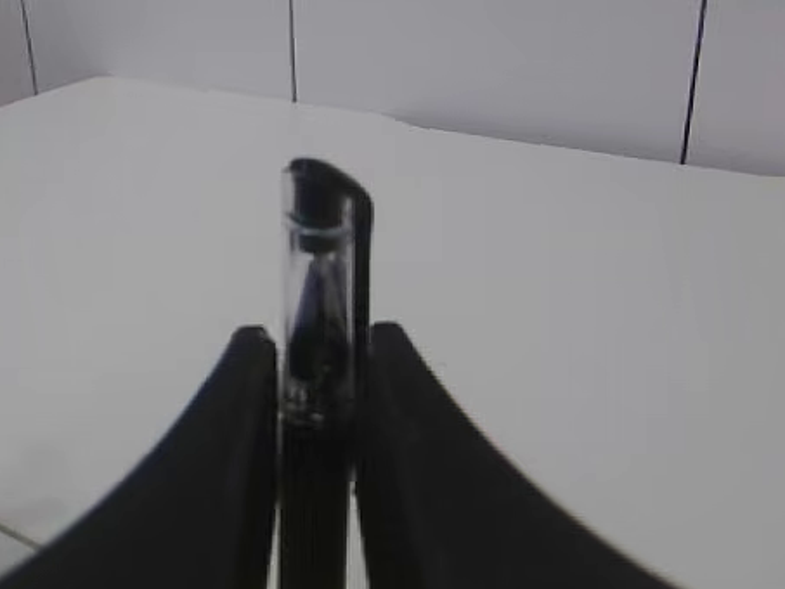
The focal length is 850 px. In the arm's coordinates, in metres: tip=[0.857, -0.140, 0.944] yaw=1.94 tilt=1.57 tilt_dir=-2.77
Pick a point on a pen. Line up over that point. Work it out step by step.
Pen: at (319, 362)
Going straight down, the gripper lands at: (314, 349)
Gap right in the picture ≈ 0.000 m
Gap up in the picture ≈ -0.012 m
Picture right, in the arm's axes = (cos(yaw), sin(yaw)) = (cos(1.94), sin(1.94)) = (-0.361, 0.933)
Picture up, in the arm's axes = (-sin(yaw), cos(yaw)) = (-0.933, -0.361)
Move = gap right · picture right + gap up · picture up = 0.000 · (-0.361, 0.933) + (-0.012) · (-0.933, -0.361) = (0.011, 0.004) m
New position = tip + move = (0.857, -0.140) + (0.011, 0.004) = (0.868, -0.136) m
Distance to move = √(0.011² + 0.004²) = 0.012 m
Lined up before the move (within 0.02 m)? 0.012 < 0.02, so yes
